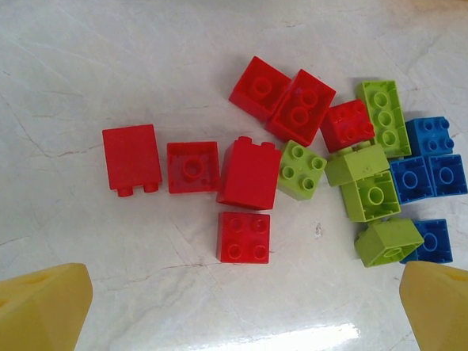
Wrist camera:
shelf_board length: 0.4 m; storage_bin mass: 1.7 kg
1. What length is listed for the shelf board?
0.4 m
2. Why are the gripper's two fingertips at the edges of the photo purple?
They aren't purple; they're yellow.
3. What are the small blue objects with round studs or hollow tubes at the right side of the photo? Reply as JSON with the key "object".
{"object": "toy building bricks"}
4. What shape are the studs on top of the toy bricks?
The studs are round, like short cylinders.
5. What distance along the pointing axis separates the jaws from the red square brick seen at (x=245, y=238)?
approx. 8.9 centimeters
